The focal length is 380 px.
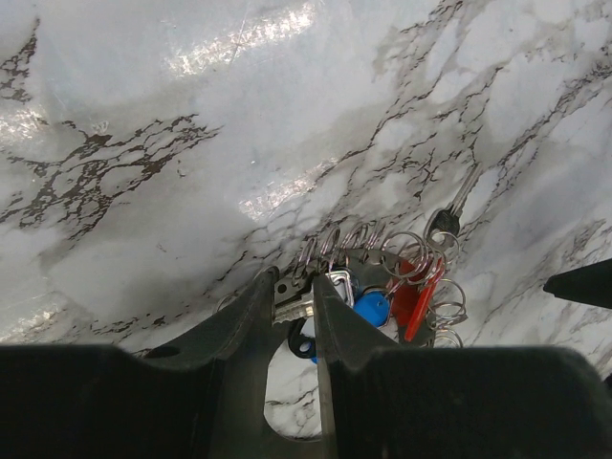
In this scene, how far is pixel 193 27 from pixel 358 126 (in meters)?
0.075

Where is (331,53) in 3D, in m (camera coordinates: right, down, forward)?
(0.009, -0.072, 0.148)

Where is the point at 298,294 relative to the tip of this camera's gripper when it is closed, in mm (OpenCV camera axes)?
(2, 9, 24)

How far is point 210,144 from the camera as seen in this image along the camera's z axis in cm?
13.8

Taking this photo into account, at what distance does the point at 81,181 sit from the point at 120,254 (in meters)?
0.029

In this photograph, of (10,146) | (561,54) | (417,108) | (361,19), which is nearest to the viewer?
(10,146)

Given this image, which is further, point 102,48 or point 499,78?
point 499,78

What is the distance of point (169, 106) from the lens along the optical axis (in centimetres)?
12.8

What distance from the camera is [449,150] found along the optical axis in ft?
0.631

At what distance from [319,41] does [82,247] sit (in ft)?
0.379

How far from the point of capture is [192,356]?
0.070m

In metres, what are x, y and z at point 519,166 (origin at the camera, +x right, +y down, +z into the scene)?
(0.126, -0.040, 0.223)

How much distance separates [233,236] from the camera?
0.153 m

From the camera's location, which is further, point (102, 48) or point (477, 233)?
point (477, 233)

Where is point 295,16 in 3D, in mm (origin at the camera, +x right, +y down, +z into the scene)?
(-5, -80, 138)

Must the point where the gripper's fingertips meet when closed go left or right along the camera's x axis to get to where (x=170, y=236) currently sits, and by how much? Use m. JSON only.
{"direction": "left", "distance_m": 0.046}

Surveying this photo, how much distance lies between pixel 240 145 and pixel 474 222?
147 millimetres

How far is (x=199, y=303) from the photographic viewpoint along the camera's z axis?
155 mm

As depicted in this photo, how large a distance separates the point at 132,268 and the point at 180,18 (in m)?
0.088

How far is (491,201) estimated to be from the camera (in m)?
0.220

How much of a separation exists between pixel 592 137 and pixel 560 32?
0.082m

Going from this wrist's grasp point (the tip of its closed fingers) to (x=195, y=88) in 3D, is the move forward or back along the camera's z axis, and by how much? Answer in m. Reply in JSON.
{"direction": "back", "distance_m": 0.020}

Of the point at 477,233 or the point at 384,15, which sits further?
the point at 477,233

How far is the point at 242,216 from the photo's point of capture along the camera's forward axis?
0.498 ft

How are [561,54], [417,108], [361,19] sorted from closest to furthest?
[361,19], [417,108], [561,54]

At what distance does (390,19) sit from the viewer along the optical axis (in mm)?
155

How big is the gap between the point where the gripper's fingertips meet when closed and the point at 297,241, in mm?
24
